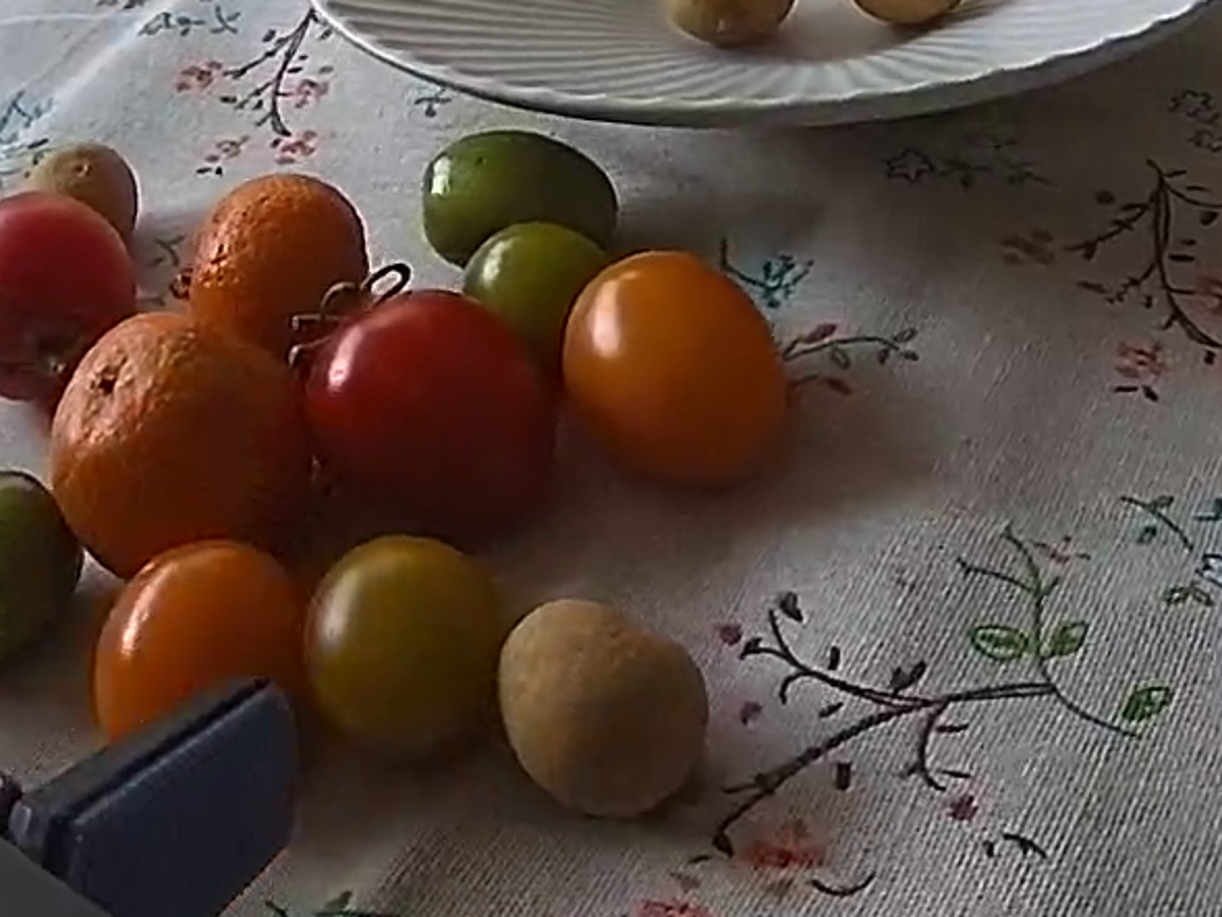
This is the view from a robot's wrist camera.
**Question:** Determine whether the longan near (x=602, y=706) is wider than 1 centimeter. Yes or no?
**Answer:** yes

**Question:** From this vantage point, how far off is the longan near (x=602, y=706)?
**Answer:** roughly 17.5 centimeters

